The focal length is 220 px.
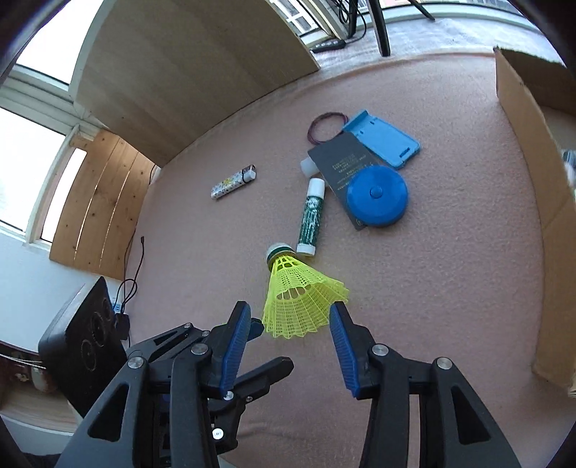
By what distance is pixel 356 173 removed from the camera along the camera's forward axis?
0.548 feet

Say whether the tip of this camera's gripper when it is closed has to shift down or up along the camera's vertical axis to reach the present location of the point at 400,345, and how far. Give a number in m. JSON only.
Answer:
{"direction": "down", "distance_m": 0.030}

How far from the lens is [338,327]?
0.091 metres

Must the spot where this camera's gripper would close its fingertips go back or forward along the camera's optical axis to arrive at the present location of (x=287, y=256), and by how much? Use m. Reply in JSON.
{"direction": "forward", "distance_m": 0.049}

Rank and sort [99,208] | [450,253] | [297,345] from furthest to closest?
[99,208]
[297,345]
[450,253]

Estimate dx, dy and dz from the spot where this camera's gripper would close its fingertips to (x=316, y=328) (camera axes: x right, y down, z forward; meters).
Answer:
(0.020, 0.024, 0.035)

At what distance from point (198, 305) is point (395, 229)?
252 mm

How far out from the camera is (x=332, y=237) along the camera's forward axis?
0.186m

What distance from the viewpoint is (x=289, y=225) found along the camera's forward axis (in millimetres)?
216

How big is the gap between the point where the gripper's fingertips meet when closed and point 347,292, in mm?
55

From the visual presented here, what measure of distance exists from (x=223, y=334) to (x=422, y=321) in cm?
12.7

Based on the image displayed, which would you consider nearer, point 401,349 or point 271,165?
point 401,349

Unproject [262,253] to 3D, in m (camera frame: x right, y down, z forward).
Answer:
(-0.027, 0.004, 0.228)

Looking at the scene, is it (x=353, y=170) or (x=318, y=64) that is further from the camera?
(x=318, y=64)

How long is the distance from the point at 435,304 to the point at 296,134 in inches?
9.32

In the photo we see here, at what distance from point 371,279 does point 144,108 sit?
1.892 feet

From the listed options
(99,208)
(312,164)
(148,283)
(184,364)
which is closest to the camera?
(184,364)

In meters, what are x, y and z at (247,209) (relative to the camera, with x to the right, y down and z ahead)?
(-0.051, -0.049, 0.262)

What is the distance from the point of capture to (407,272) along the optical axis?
0.143m

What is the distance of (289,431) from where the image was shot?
15.4 centimetres

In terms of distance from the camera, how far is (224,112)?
0.379 metres

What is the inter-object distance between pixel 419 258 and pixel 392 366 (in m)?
0.102

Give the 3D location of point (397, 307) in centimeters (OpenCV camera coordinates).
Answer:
(7.6, 4.0, 14.0)

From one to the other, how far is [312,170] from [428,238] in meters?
0.125

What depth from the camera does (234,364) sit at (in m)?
0.080

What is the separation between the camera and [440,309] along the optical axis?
0.399 ft

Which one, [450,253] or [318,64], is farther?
[318,64]
